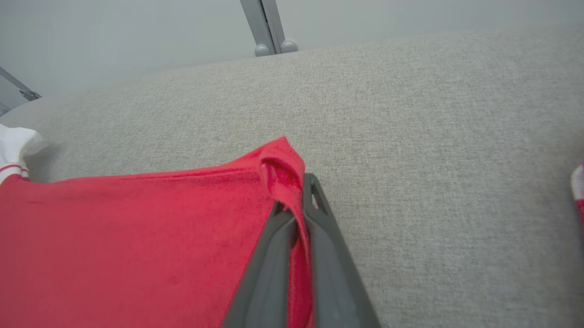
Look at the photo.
Give the depth of point (288, 115) relative to the camera. I need it in cm. Tell me briefly.
Answer: Estimated at 19.6 centimeters.
Which is closest to the camera between point (108, 241) and point (407, 304)? Tell me briefly.
Answer: Point (407, 304) is closest.
between point (384, 215) and point (171, 130) which is further from camera
Tell me briefly.
Answer: point (171, 130)
How much distance lies between point (407, 304) and point (108, 241), point to point in cm? Tell me briefly.
Answer: It's about 19.2 centimeters.
depth check: point (51, 86) vs point (134, 184), which is farther
Tell me briefly.
Answer: Farther: point (51, 86)
If you stretched a string from point (51, 86) straight to point (171, 130), how long would it be in cm? Tell me briefly.
Answer: I get 100.5 centimeters.
